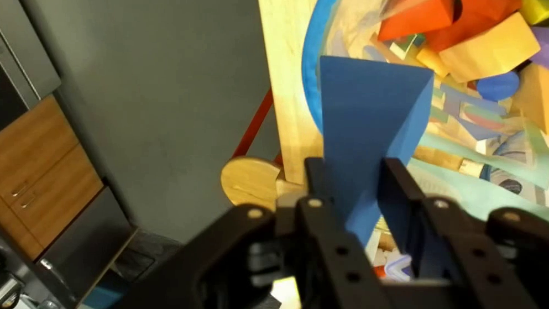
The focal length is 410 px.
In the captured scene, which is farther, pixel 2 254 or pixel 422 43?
pixel 2 254

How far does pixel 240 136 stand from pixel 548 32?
2119 mm

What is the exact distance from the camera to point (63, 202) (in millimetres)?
3034

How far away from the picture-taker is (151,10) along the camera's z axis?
2008 mm

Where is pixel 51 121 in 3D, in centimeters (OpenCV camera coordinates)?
(-151.6, -22.4, 278.9)

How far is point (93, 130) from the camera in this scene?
3007 millimetres

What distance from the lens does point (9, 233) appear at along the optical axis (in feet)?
8.763

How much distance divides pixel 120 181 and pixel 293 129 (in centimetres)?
301.4

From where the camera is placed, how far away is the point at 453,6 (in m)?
0.351

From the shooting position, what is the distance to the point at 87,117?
9.592ft

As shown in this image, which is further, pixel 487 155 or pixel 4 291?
pixel 4 291

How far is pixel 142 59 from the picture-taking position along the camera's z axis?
7.489 feet

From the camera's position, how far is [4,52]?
2.301m

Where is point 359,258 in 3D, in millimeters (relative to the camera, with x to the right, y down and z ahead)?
(19, 24, 94)

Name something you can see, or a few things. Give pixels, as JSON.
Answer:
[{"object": "long blue wedge-shaped block", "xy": [368, 102]}]

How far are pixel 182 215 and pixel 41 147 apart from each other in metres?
1.174

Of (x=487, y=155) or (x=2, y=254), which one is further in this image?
(x=2, y=254)

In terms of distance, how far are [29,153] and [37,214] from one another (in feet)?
1.489
